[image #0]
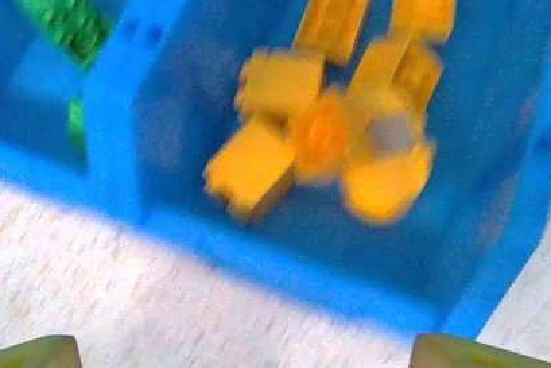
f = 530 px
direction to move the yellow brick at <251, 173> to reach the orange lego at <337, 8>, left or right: right
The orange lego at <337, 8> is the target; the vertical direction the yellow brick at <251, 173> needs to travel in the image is up.
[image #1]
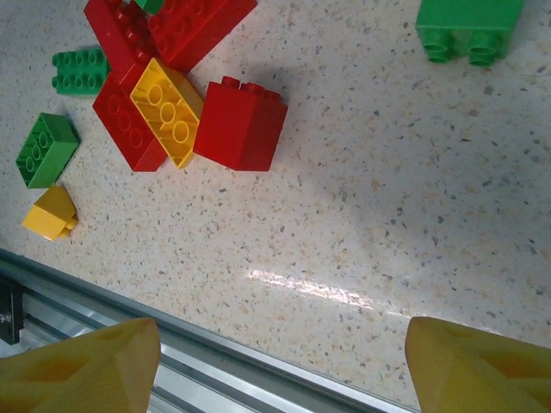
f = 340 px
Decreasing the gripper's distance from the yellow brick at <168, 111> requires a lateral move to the left.
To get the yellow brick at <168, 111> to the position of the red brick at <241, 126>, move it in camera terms 4.9 centimetres to the right, 1.9 centimetres down and 4.1 centimetres back.
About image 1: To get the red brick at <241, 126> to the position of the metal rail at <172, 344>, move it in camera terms 6.1 centimetres to the left, 14.1 centimetres down and 8.5 centimetres forward.
